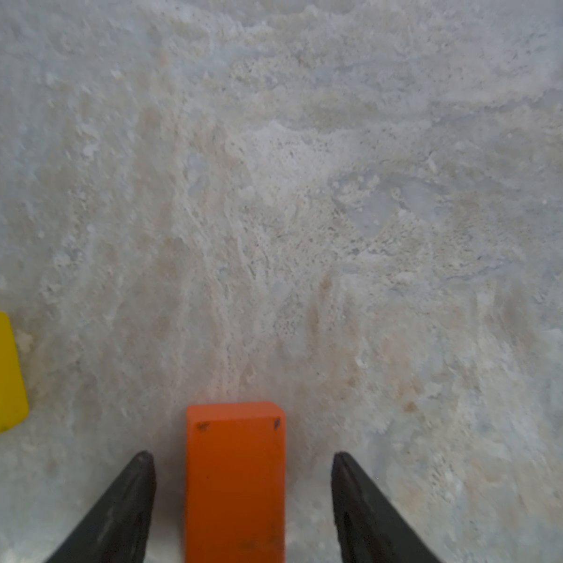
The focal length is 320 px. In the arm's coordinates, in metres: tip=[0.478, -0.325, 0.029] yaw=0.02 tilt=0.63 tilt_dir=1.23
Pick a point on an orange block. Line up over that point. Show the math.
Orange block: pixel (235, 487)
Going straight down, the gripper lands at: (245, 464)
Gap right in the picture ≈ -0.004 m
Gap up in the picture ≈ -0.003 m
Picture right, in the arm's axes = (cos(yaw), sin(yaw)) = (cos(0.02), sin(0.02)) = (1.000, 0.020)
Picture up, in the arm's axes = (-sin(yaw), cos(yaw)) = (-0.020, 1.000)
Move = gap right × picture right + gap up × picture up = -0.004 × (1.000, 0.020) + (-0.003) × (-0.020, 1.000) = (-0.004, -0.003) m
Target = tip + move = (0.478, -0.325) + (-0.004, -0.003) = (0.474, -0.328) m
Distance to move = √((-0.004)² + (-0.003)²) = 0.005 m
Already lined up (within 0.02 m)? 0.005 < 0.02, so yes
